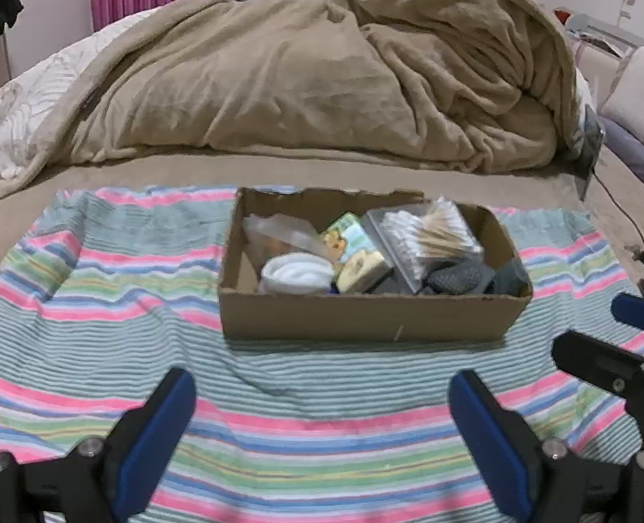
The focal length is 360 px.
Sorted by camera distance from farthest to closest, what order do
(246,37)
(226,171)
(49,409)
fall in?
(246,37) > (226,171) > (49,409)

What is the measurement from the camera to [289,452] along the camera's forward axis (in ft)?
0.79

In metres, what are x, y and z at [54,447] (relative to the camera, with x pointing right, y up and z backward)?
(-0.179, -0.121, -0.165)

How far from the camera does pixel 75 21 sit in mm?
1705

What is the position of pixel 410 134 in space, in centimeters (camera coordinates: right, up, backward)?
(13.9, 20.2, -53.4)

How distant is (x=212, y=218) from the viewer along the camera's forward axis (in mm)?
373

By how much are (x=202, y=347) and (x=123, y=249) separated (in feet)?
0.59

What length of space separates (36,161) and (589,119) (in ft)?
3.73

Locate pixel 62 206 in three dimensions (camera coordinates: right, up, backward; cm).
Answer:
(-28.8, 6.5, -32.0)

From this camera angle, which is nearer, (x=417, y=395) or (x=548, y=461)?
(x=548, y=461)

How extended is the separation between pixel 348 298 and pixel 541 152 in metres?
0.62

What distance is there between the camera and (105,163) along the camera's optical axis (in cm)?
50.3

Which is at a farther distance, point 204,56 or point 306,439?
point 204,56

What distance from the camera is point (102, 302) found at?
303 mm

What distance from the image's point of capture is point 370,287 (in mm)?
299

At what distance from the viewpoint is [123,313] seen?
0.968 feet

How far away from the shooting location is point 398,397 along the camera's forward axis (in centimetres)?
26.3

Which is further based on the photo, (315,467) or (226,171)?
(226,171)

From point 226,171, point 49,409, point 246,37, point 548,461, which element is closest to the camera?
point 548,461

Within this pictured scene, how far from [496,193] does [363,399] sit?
46.2cm

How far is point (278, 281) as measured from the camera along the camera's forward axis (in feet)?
0.76

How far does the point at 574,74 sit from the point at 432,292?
0.57 m

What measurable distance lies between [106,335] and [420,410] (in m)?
0.28
